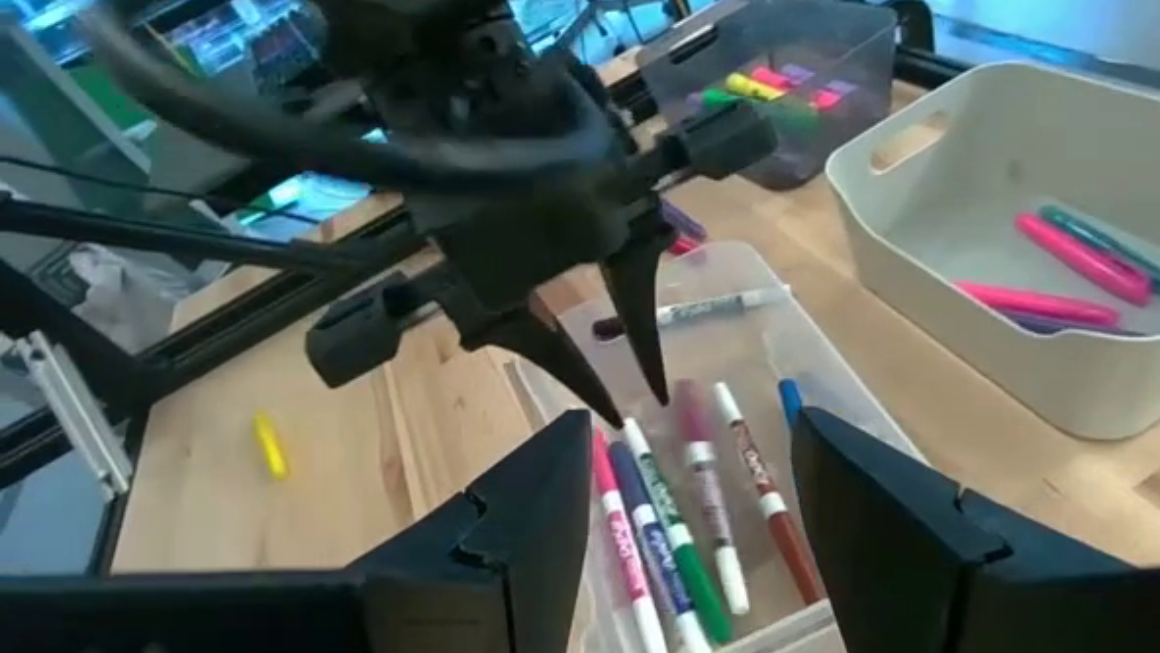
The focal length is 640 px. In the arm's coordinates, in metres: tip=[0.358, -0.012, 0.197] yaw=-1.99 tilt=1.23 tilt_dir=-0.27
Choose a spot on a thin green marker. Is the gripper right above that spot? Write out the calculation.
Thin green marker: pixel (698, 585)
Going straight down, the gripper lands: below the image
Offset right in the image ≈ -0.061 m
Offset up in the image ≈ 0.067 m
Image right, in the arm's axes = (cos(yaw), sin(yaw)) = (cos(-1.99), sin(-1.99)) = (-0.407, -0.913)
Image up, in the arm's axes = (-sin(yaw), cos(yaw)) = (0.913, -0.407)
Move = offset right * image right + offset up * image up = -0.061 * (-0.407, -0.913) + 0.067 * (0.913, -0.407) = (0.086, 0.028) m
Target = tip + move = (0.358, -0.012) + (0.086, 0.028) = (0.444, 0.016) m
Distance to move = sqrt(0.086^2 + 0.028^2) = 0.090 m
Lined up (within 0.02 m)? 0.090 >= 0.02, so no
